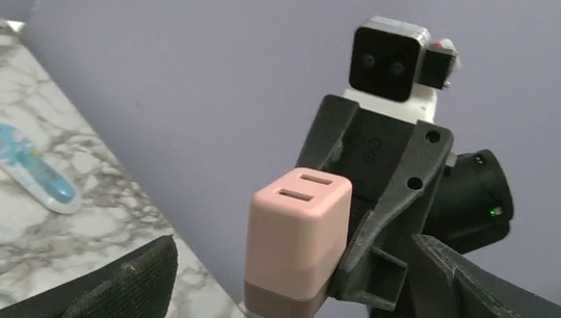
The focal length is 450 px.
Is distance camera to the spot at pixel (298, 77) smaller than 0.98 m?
yes

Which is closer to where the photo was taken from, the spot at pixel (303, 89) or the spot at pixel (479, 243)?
the spot at pixel (479, 243)

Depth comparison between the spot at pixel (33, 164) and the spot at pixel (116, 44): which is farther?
the spot at pixel (116, 44)

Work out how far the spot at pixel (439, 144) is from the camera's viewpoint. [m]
0.233 m

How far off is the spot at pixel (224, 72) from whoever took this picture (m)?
0.784 m

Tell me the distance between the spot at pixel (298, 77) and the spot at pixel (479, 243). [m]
0.473 m

